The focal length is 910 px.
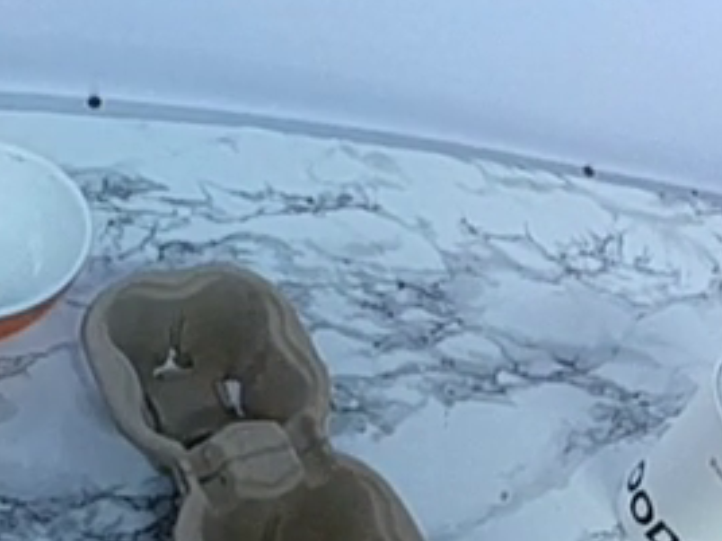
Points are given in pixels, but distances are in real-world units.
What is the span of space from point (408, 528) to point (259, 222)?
0.236m

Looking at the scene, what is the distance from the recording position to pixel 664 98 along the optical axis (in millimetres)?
729

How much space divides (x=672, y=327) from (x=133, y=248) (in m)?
0.383

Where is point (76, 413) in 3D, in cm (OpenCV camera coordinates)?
(-13.4, 6.5, 41.1)

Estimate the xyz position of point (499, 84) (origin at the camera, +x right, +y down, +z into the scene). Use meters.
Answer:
(0.104, -0.142, 0.678)

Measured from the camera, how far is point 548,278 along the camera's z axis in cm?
61.4

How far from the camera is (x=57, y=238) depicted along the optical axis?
1.393 feet

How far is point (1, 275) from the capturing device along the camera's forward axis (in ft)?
1.390

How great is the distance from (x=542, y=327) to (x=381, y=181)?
0.147 meters

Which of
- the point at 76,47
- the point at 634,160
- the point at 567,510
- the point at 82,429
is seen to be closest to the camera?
the point at 82,429

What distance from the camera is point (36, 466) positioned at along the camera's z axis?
1.258ft

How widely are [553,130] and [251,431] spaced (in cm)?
44.1

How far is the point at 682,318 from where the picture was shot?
64.8 cm

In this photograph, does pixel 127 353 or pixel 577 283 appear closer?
pixel 127 353

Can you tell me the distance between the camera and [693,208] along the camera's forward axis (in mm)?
771

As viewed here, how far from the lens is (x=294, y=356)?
42.3 cm

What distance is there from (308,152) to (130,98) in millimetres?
129

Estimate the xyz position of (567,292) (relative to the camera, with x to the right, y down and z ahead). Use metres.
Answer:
(0.141, 0.013, 0.613)

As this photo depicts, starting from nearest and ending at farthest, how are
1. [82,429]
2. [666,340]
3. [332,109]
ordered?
[82,429] < [666,340] < [332,109]

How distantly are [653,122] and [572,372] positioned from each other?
0.292 m

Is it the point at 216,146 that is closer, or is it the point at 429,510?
the point at 429,510

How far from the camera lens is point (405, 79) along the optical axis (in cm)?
65.4

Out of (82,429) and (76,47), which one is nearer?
(82,429)
